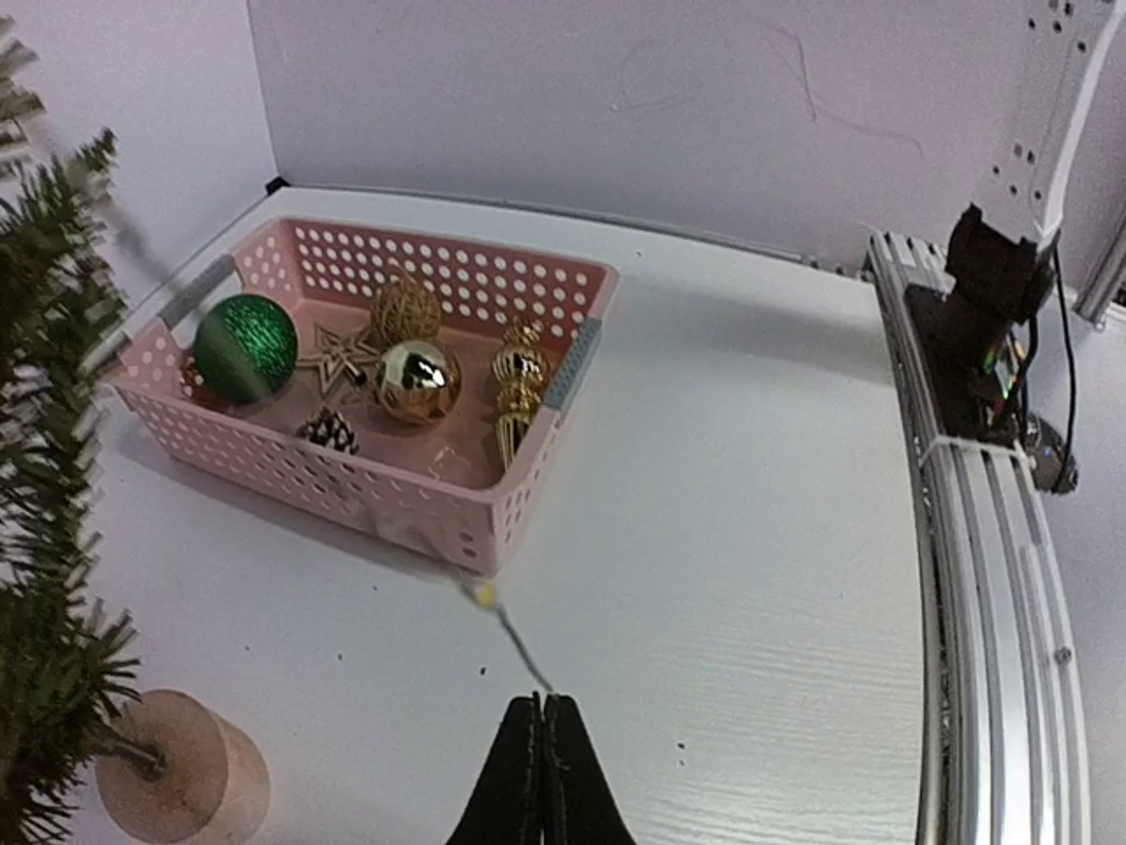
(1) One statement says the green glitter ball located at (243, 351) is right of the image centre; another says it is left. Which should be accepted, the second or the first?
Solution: The second.
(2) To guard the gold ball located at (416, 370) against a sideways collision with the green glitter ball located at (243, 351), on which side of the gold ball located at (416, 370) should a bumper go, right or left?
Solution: Left.
